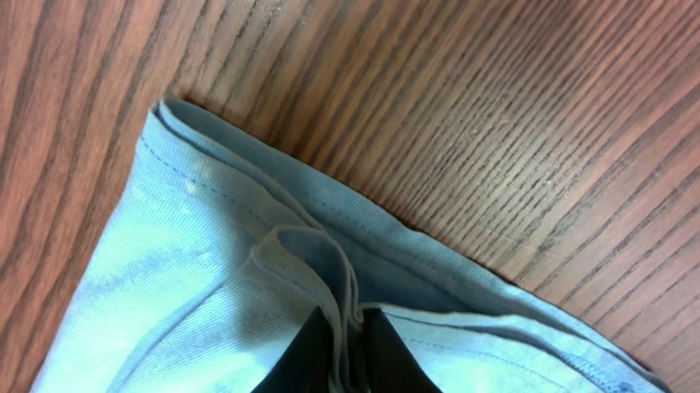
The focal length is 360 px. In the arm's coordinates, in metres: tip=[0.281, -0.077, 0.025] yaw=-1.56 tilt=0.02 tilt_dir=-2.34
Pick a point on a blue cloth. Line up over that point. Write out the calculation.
Blue cloth: pixel (244, 241)
Spot straight below the gripper: (345, 280)
Offset right in the picture ≈ -0.032 m
Offset up in the picture ≈ 0.010 m
Picture right, in the arm's axes = (cos(yaw), sin(yaw)) = (cos(-1.56), sin(-1.56)) = (0.011, -1.000)
Picture up, in the arm's axes = (-sin(yaw), cos(yaw)) = (1.000, 0.011)
Move = offset right × picture right + offset up × picture up = -0.032 × (0.011, -1.000) + 0.010 × (1.000, 0.011) = (0.010, 0.032) m
New position = tip + move = (0.281, -0.077) + (0.010, 0.032) = (0.291, -0.045) m
Distance to move = √(0.010² + 0.032²) = 0.034 m
Already lined up (within 0.02 m)? 0.034 ≥ 0.02, so no
